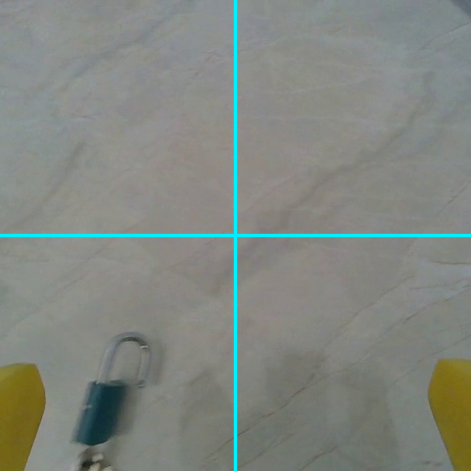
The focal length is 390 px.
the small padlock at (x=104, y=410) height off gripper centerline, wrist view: Down: 76 mm.
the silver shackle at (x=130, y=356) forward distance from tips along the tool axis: 76 mm.
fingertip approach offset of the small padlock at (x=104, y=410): 53 mm.
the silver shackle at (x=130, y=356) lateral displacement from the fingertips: Left: 50 mm.
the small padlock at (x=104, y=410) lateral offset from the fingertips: Left: 58 mm.
